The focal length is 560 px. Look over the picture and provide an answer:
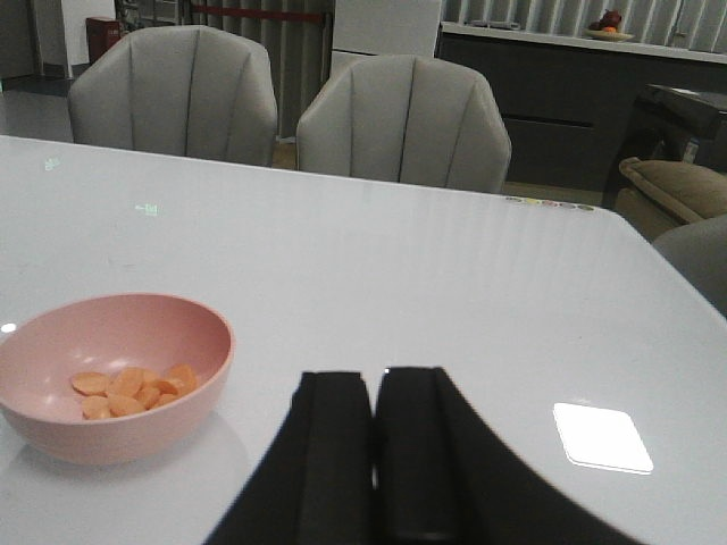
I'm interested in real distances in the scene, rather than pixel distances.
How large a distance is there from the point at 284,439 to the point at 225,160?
49.85 inches

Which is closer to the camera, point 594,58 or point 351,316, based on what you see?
point 351,316

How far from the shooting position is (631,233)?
2.537ft

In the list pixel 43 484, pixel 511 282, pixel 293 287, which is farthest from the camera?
pixel 511 282

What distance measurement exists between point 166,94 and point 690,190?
1190 millimetres

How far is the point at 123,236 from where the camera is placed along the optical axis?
616mm

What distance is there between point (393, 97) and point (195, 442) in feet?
3.353

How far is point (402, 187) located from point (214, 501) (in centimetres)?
62.4

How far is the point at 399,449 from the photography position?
88 mm

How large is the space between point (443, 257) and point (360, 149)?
0.654m

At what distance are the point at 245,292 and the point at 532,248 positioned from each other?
1.197 ft

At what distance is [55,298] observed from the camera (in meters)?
0.491

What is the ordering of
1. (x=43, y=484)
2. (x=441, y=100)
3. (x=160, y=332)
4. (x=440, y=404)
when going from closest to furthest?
(x=440, y=404) < (x=43, y=484) < (x=160, y=332) < (x=441, y=100)

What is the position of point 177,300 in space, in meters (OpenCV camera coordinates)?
(-0.129, 0.029, 0.396)

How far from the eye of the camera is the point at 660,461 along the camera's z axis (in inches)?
14.88

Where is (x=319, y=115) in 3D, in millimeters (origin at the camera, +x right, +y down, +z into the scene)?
(-86, -304, 1182)

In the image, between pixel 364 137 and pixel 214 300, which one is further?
pixel 364 137

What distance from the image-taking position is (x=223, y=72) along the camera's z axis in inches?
49.86

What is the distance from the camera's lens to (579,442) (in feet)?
1.268

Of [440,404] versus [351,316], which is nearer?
[440,404]

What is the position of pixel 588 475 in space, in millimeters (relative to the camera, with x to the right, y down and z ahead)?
(146, 138, 360)

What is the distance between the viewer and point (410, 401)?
0.322ft

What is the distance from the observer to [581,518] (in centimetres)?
6.9
